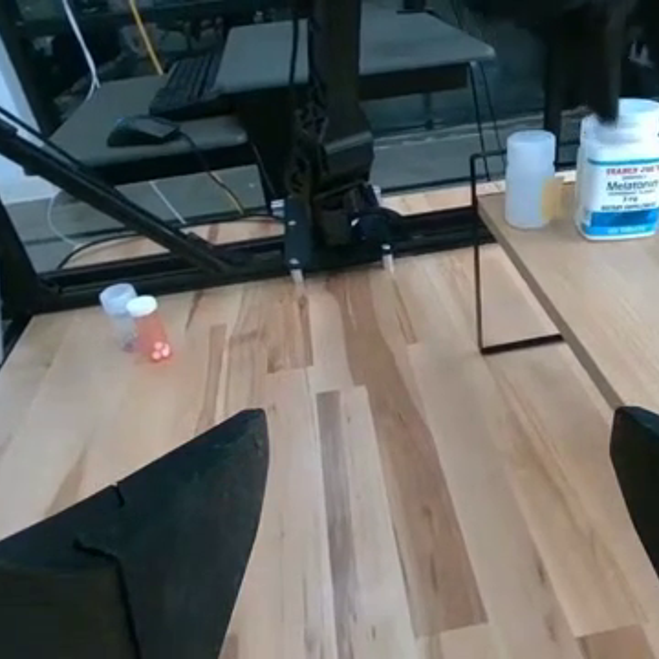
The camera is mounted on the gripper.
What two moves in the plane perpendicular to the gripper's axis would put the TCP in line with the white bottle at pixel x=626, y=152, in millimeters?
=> It's 136 millimeters to the right and 31 millimeters up in the gripper's frame.
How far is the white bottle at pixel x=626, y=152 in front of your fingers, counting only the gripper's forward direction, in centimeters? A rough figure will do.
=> About 29 centimeters, forward only.
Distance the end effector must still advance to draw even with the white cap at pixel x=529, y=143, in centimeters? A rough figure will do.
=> 32 centimeters more.
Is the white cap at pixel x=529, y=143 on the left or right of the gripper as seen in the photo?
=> Right, no doubt.
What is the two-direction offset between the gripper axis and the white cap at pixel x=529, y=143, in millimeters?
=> The sideways and vertical offset from the gripper's axis to the white cap at pixel x=529, y=143 is 81 millimeters to the right and 34 millimeters up.
